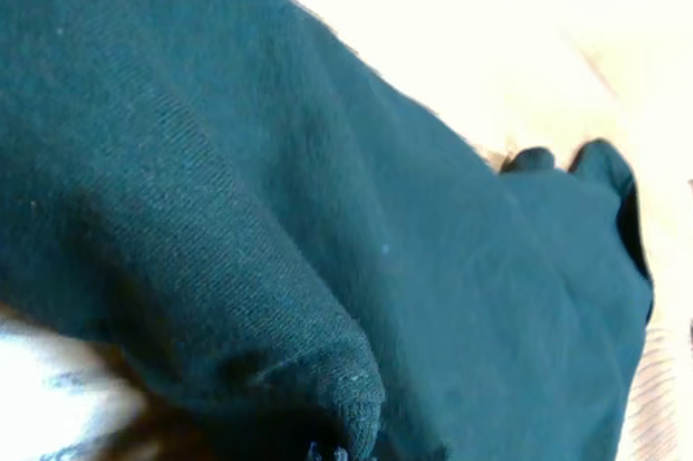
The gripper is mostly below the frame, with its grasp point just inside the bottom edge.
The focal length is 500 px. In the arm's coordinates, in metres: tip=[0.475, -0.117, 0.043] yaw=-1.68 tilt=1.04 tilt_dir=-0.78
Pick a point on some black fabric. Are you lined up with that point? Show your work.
Black fabric: pixel (147, 157)
Where the gripper would land if it went straight down: (234, 444)
Error right in the picture ≈ -0.037 m
Error up in the picture ≈ 0.056 m
Picture right, in the arm's axes = (cos(yaw), sin(yaw)) = (cos(-1.68), sin(-1.68)) = (-0.109, -0.994)
Picture up, in the arm's axes = (-sin(yaw), cos(yaw)) = (0.994, -0.109)
Move = error right × picture right + error up × picture up = -0.037 × (-0.109, -0.994) + 0.056 × (0.994, -0.109) = (0.060, 0.031) m
Target = tip + move = (0.475, -0.117) + (0.060, 0.031) = (0.535, -0.086) m
Length of the move = √(0.060² + 0.031²) = 0.068 m
Lined up (within 0.02 m)? 0.068 ≥ 0.02, so no
